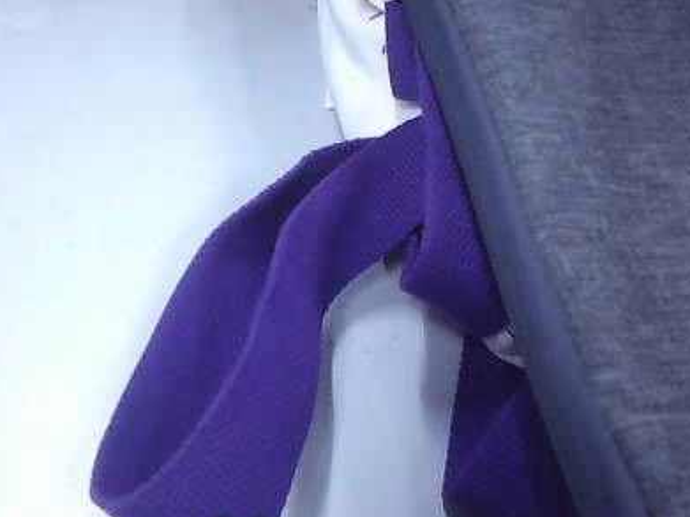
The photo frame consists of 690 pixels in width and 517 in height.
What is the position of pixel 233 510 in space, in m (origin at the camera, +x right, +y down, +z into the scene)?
(-0.027, 0.060, 0.194)

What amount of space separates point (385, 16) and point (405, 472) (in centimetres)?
16.2

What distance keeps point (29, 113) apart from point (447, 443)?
223 millimetres

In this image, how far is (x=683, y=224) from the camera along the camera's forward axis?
0.641ft

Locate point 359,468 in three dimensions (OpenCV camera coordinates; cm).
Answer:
(0.4, 6.1, 23.8)

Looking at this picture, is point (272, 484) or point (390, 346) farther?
point (390, 346)

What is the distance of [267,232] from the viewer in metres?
0.279

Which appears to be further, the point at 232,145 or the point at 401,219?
the point at 232,145

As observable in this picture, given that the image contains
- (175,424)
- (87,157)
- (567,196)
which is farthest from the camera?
(87,157)

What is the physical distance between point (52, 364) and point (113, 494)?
0.063 metres

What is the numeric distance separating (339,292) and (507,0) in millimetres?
106

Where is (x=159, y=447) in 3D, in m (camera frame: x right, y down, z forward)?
(-0.052, 0.053, 0.226)

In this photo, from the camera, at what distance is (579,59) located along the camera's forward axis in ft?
0.774

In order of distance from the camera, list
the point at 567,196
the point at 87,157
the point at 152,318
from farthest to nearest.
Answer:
the point at 87,157
the point at 152,318
the point at 567,196

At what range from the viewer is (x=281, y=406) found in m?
0.211

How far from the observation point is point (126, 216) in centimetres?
29.9

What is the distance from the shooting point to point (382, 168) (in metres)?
0.262

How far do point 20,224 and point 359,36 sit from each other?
0.491 feet

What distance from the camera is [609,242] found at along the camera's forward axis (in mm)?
189

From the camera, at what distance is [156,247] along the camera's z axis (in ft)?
0.951

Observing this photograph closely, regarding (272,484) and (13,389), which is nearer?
(272,484)

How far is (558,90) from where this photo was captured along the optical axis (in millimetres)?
225

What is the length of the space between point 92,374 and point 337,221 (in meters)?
0.091
